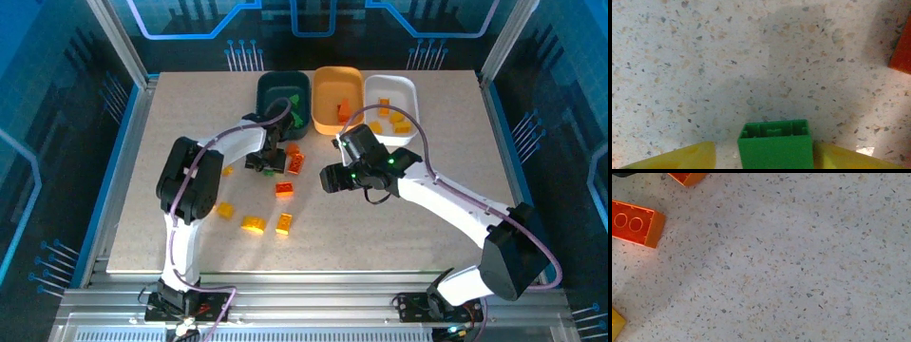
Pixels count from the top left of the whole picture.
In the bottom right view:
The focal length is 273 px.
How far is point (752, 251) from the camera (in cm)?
23.0
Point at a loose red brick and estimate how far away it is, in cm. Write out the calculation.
Position in the image: (632, 222)
Opposite edges: (629, 241), (638, 206)
Apparent size = sqrt((638 - 629)**2 + (241 - 206)**2) = 36 px
Real size ~ 3.1 cm
Depth = focal length * real size / apparent size = 273 * 3.1 / 36 = 23.5 cm
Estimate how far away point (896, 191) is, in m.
0.21
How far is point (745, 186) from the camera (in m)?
0.24
